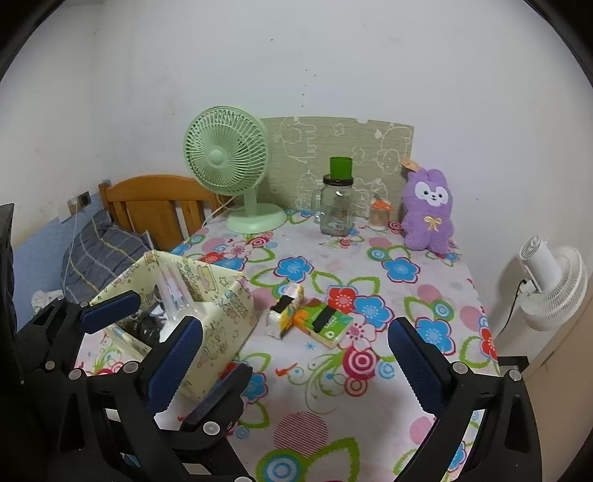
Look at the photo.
Checking the small yellow-and-white tissue pack @ 285,315 against the box @ 219,315, the one with less depth is the box.
In this image, the depth of pixel 374,390 is roughly 0.233 m.
Relative to the camera, the green cup @ 341,168 sits at a depth of 0.470 m.
The straight-line distance between the box @ 219,315 and the little orange-lidded jar @ 380,215 is 0.462 m.
Of the patterned board @ 371,148 and the green desk fan @ 230,163, nearest the camera position is the green desk fan.
The camera sees the green packet @ 326,323 at a depth of 0.302 m.
